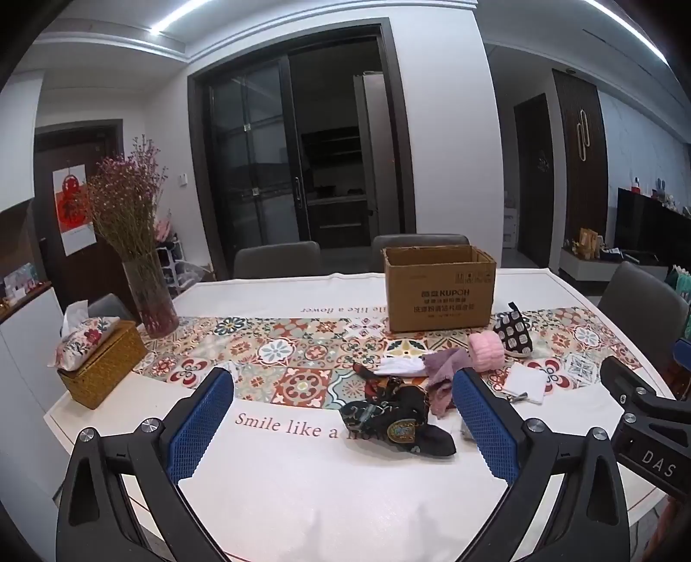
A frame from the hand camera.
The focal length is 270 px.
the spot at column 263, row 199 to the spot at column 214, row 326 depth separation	1.12 m.
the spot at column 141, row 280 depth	0.59 m.
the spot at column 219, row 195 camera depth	1.84 m.
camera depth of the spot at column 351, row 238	3.68 m.
